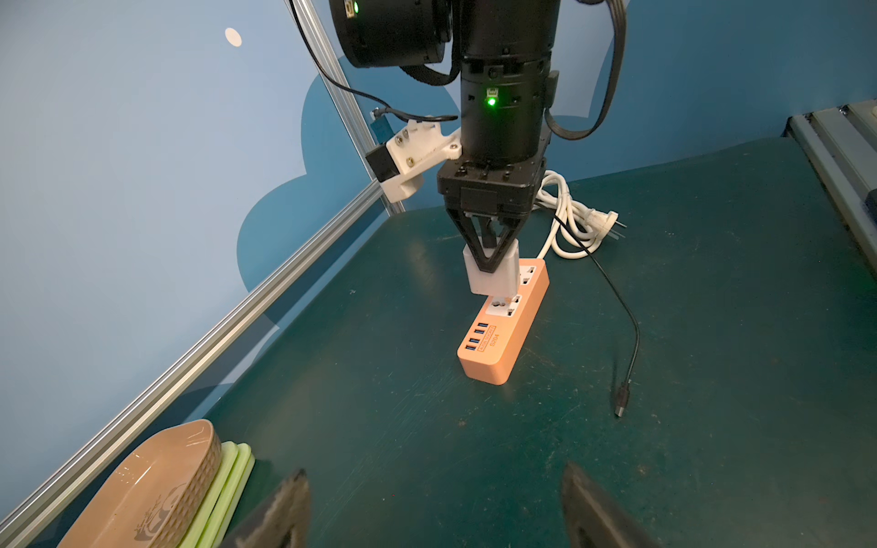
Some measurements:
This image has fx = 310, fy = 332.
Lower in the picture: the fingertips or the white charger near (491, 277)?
the fingertips
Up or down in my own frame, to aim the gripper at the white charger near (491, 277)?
down
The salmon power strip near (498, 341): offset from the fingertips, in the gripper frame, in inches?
right: 2.5 inches / down: 3.4 inches / forward: 7.4 inches
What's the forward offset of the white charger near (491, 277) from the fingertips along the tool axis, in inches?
8.7 inches
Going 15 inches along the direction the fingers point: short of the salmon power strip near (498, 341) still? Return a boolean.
false
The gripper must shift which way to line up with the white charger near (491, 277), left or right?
right
